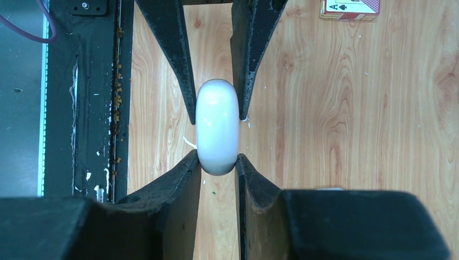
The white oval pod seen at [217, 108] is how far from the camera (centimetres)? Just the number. 11.3
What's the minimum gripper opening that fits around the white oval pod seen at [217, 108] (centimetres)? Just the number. 2.2
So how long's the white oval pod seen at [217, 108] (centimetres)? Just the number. 4.9
